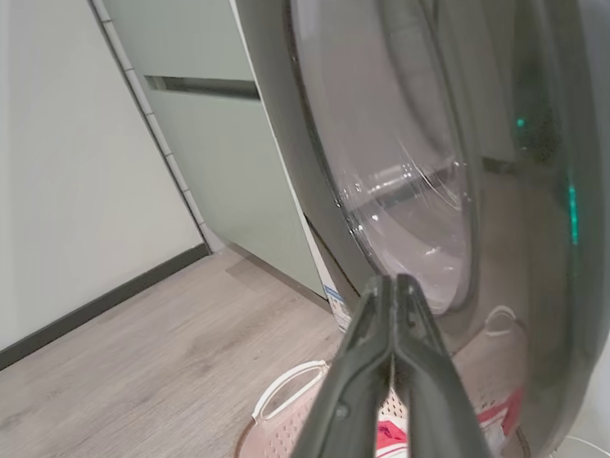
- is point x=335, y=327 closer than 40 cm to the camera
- no
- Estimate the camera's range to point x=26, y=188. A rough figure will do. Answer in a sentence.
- Looking through the camera, point x=26, y=188 is about 104 cm away.
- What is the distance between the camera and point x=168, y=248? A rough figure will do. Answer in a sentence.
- Point x=168, y=248 lies at roughly 126 cm from the camera.
